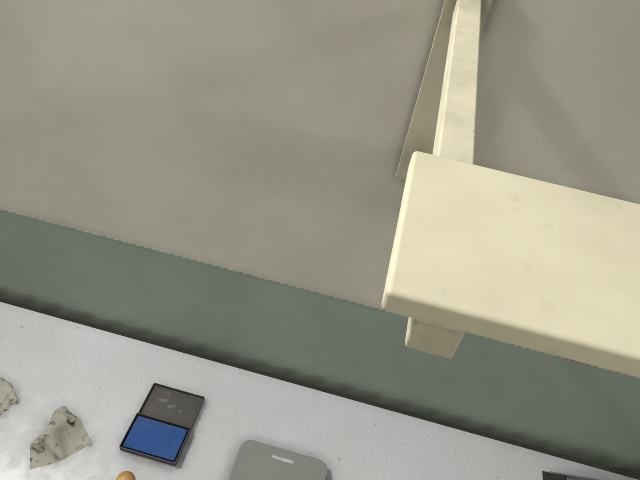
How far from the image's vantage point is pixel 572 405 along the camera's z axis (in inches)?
40.63

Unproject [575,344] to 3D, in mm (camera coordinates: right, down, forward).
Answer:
(115, 47, 247)

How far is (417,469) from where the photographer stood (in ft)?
3.463

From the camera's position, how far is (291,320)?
3.465 ft

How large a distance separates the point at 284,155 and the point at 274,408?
0.558 m

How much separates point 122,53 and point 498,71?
49.5 centimetres

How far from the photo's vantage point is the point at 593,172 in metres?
0.707

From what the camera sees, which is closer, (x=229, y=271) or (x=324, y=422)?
(x=229, y=271)

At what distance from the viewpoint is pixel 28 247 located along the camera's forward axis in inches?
43.08

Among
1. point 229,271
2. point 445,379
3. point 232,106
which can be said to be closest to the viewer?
point 232,106

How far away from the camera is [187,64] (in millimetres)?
738

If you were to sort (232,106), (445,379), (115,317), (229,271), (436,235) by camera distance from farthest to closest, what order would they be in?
(115,317) > (445,379) > (229,271) > (232,106) > (436,235)

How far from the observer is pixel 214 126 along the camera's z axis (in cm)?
79.6

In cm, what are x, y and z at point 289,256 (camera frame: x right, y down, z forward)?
(-5.2, 2.8, 94.2)

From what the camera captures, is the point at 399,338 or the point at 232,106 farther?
the point at 399,338

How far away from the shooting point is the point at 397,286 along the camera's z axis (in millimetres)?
255

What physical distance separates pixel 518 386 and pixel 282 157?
627mm

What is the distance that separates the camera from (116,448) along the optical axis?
3.320ft

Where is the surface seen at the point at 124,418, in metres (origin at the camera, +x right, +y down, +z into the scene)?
(-0.377, 0.344, 1.054)

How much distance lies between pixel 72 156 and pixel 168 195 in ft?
0.552

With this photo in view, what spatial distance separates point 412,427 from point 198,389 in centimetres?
44.3

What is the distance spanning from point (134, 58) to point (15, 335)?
0.716m

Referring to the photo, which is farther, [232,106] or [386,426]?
[386,426]
